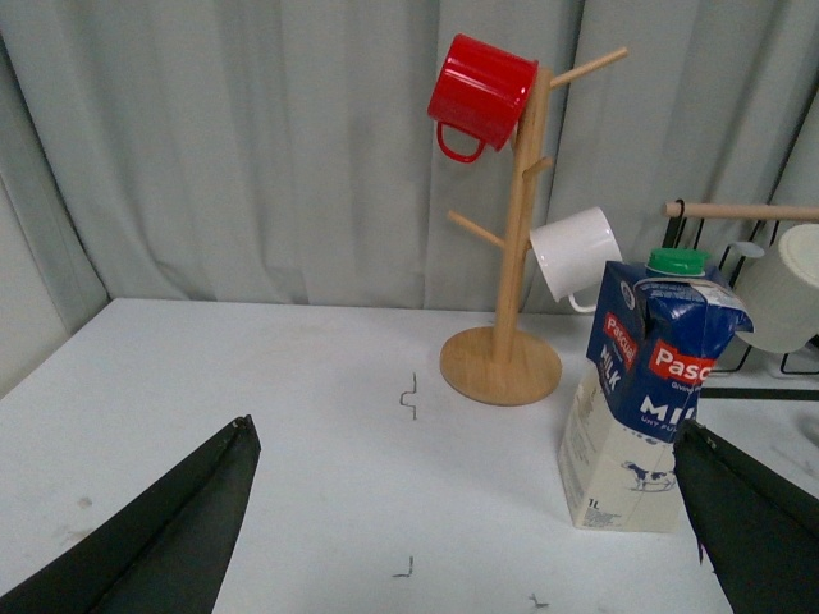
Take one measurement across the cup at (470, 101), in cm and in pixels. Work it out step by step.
Real size: about 6.5 cm
Edge pixels: (435, 88), (518, 119)
Apparent size = sqrt((518 - 435)^2 + (119 - 88)^2) = 89 px
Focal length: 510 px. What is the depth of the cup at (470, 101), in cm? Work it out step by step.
Depth = focal length * real size / apparent size = 510 * 6.5 / 89 = 37.2 cm
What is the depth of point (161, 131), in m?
0.52
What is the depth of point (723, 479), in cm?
8.5
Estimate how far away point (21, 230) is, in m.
0.51
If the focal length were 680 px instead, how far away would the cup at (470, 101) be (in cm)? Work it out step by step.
Depth = focal length * real size / apparent size = 680 * 6.5 / 89 = 49.7 cm
